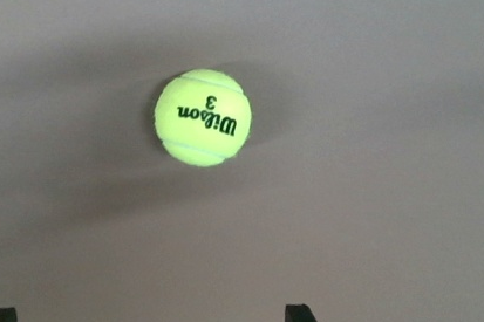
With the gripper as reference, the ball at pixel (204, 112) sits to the right.
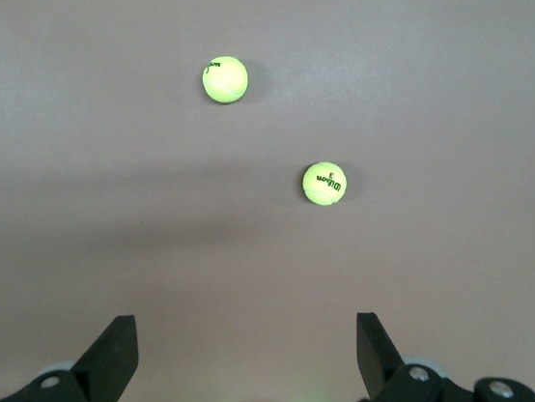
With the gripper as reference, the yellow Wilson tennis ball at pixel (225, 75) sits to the left.
